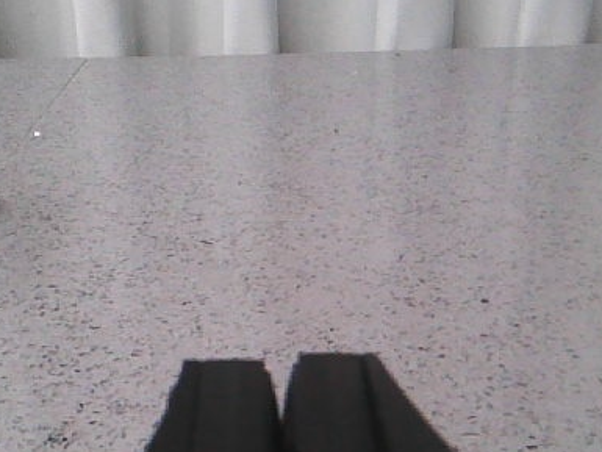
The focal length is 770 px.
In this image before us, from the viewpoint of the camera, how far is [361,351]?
0.921 ft

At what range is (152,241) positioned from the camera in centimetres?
35.6

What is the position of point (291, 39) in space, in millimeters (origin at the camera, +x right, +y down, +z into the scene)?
(-9, -169, 695)

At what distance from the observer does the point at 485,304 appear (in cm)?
31.0

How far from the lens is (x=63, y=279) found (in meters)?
0.33

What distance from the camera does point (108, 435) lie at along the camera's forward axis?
24.0cm

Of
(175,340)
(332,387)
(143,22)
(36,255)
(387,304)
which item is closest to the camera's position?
(332,387)

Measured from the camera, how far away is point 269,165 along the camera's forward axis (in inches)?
17.40

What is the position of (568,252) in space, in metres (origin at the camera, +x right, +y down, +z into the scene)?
(0.118, 0.012, 0.348)

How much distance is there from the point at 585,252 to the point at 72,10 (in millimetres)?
498

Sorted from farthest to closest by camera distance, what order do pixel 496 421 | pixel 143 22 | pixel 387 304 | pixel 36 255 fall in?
pixel 143 22, pixel 36 255, pixel 387 304, pixel 496 421

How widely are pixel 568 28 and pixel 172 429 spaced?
68.9 centimetres

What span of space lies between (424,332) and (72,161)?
25.1cm

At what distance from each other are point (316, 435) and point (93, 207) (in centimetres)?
32.4

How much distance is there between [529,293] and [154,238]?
6.61 inches

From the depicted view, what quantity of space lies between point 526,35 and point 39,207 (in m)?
0.48

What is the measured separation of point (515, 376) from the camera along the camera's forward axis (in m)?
0.27

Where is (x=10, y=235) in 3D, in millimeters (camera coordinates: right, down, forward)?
(-139, 4, 363)

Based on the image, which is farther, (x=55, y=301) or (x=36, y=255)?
(x=36, y=255)

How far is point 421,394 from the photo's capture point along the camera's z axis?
0.851 feet

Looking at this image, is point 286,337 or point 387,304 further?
point 387,304

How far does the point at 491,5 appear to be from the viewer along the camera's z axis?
2.274 ft
